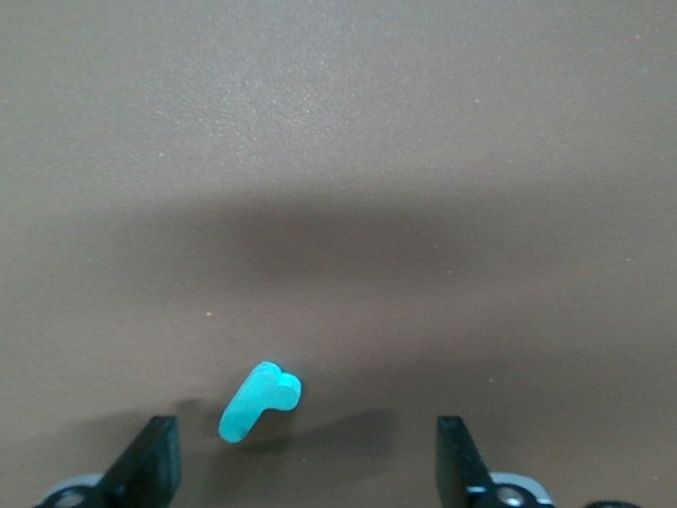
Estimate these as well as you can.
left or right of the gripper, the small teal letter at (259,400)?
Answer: Left!
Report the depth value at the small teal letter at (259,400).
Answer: About 15.4 centimetres from the camera.
